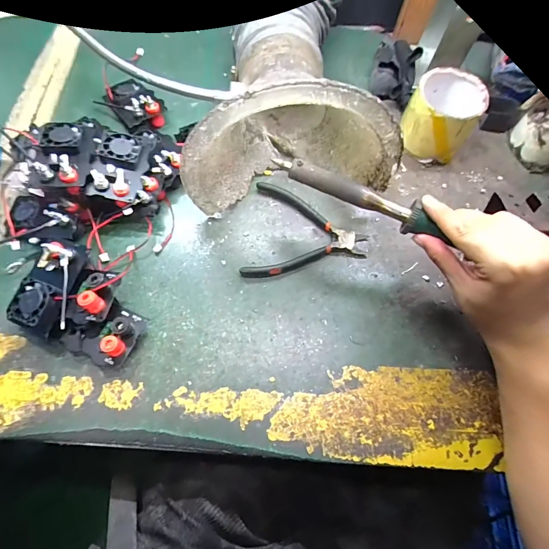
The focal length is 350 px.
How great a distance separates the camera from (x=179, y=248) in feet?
1.296

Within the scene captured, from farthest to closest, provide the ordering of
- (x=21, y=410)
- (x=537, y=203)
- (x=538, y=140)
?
(x=538, y=140) → (x=537, y=203) → (x=21, y=410)

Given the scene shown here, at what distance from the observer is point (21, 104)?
46.4cm

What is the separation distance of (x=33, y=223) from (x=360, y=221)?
366 millimetres

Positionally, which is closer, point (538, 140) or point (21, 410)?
point (21, 410)

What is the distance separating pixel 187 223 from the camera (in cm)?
41.0

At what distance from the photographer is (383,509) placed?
1.441 feet

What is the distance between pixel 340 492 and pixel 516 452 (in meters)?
0.226

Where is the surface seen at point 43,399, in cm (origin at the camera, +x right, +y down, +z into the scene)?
(-22.0, 11.9, 33.1)

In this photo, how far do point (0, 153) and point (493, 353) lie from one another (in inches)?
22.42

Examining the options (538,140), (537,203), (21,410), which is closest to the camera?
(21,410)

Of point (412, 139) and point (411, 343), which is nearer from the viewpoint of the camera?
point (411, 343)

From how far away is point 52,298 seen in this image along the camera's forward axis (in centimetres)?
33.0

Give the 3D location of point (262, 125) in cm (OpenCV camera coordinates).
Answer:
(-1.5, -19.0, 44.4)

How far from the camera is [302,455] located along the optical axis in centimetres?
32.1

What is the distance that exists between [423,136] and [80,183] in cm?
39.2

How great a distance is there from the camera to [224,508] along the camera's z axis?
35.3cm

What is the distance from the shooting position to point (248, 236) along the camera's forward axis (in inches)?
15.90

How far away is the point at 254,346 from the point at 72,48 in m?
0.500

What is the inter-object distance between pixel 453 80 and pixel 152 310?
0.455 meters

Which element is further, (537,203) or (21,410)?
(537,203)

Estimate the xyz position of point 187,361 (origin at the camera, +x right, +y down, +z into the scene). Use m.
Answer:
(-0.088, 0.088, 0.351)

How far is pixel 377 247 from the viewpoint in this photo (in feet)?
1.336
